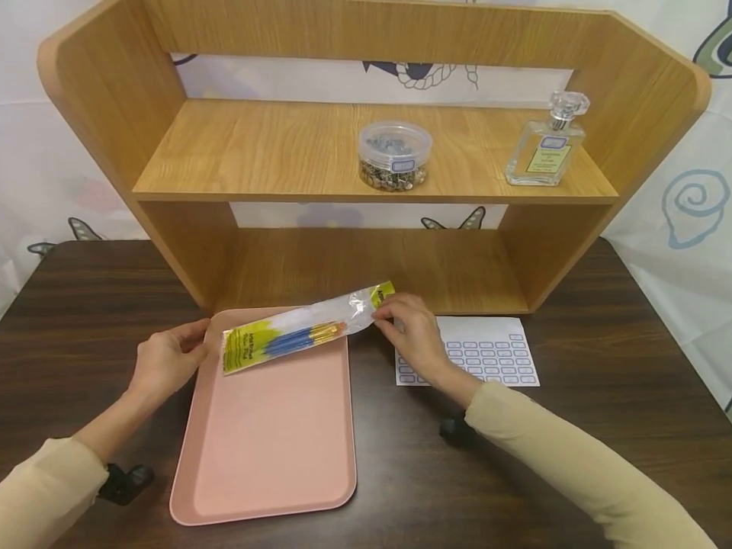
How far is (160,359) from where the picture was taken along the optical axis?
0.400 metres

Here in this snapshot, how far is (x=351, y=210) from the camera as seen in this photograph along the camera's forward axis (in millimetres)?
660

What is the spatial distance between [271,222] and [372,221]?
181mm

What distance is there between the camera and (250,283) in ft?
1.924

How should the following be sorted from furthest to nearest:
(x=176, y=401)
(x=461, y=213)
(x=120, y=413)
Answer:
(x=461, y=213), (x=176, y=401), (x=120, y=413)

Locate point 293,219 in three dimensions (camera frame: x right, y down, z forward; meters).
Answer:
(-0.129, -0.110, 0.665)

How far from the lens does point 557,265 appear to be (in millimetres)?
500

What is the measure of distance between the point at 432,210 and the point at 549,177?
309 millimetres

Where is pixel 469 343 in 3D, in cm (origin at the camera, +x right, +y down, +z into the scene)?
(15.5, 11.4, 54.0)

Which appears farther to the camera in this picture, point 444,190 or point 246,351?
point 246,351

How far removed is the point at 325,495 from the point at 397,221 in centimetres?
47.6

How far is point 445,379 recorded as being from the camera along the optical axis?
1.346ft

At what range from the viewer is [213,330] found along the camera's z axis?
510 mm

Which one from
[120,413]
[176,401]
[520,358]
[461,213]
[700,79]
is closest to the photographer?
[700,79]

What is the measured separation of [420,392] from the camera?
19.29 inches

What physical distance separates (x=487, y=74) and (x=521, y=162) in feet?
0.649

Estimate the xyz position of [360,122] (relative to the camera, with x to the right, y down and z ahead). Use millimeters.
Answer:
(-6, -203, 442)

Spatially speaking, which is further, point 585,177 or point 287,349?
point 287,349

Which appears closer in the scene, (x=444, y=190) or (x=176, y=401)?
(x=444, y=190)

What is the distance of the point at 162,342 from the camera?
0.416m

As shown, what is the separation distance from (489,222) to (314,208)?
12.82 inches

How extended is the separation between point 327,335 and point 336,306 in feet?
0.169

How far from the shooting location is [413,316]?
434mm
